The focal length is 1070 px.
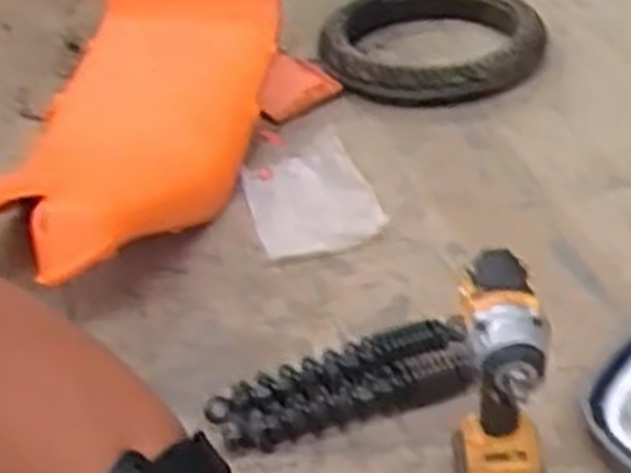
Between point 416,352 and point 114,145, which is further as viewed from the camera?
point 114,145

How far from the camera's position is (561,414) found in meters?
1.04

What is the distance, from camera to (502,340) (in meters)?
0.81

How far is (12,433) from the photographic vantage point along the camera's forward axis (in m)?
0.41

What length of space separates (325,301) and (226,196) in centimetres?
29.6

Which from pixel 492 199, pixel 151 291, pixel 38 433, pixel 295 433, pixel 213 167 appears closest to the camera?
pixel 38 433

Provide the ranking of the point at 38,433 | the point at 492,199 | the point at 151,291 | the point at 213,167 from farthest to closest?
the point at 213,167 → the point at 492,199 → the point at 151,291 → the point at 38,433

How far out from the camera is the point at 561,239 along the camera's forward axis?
1337 mm

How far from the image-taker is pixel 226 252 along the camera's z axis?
4.449 feet

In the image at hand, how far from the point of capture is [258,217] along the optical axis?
1.39 metres

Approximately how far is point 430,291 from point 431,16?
68.5 cm

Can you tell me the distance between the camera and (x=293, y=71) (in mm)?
1637

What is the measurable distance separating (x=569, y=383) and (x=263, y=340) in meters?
0.35

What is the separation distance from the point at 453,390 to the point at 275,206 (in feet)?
1.38

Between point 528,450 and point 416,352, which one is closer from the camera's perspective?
point 528,450

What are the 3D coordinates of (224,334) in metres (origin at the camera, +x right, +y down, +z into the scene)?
(-0.103, 0.111, 1.226)

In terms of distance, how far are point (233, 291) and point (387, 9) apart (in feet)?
2.27

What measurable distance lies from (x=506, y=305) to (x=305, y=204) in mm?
617

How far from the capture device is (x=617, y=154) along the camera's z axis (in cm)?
144.0

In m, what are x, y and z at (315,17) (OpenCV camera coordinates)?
(0.000, -0.366, 1.781)

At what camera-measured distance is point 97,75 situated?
160.3 cm

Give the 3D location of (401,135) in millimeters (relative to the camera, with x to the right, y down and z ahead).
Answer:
(125, -146, 1539)

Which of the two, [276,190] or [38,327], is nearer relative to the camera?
[38,327]
